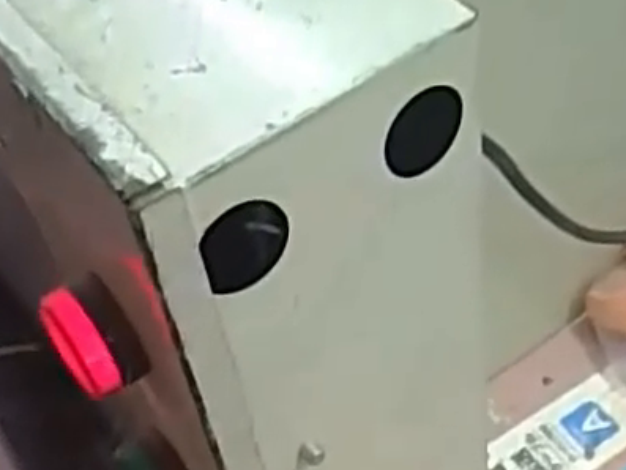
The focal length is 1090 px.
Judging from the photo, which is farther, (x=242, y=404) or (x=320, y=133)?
(x=242, y=404)

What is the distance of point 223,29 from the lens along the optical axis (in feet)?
0.72

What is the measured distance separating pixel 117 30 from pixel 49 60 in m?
0.01

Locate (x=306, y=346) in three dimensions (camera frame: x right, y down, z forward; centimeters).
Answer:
(-0.1, 2.5, 24.3)

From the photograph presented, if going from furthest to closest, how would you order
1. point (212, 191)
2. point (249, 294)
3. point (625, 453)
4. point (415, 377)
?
point (625, 453) > point (415, 377) > point (249, 294) > point (212, 191)

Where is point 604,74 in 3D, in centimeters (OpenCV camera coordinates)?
(15.5, -8.5, 57.0)

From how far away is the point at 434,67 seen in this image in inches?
8.55

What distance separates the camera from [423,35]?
21.3 cm

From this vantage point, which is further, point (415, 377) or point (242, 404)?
point (415, 377)

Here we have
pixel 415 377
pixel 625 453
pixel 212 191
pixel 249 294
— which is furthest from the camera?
pixel 625 453

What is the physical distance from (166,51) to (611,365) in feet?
1.12

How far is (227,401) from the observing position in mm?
237

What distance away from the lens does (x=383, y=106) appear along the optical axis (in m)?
0.21

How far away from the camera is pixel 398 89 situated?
0.21 metres

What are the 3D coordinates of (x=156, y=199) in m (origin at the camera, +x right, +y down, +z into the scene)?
(-0.027, -0.006, 0.190)

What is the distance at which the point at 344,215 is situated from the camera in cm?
22.5

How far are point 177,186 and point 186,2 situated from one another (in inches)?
2.13

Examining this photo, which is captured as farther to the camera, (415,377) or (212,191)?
(415,377)

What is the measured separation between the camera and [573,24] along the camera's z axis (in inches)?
20.95

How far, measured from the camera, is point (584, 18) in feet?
1.74

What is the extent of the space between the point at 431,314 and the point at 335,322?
3.1cm

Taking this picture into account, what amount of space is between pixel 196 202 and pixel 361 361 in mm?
80

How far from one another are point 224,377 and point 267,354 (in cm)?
1.1
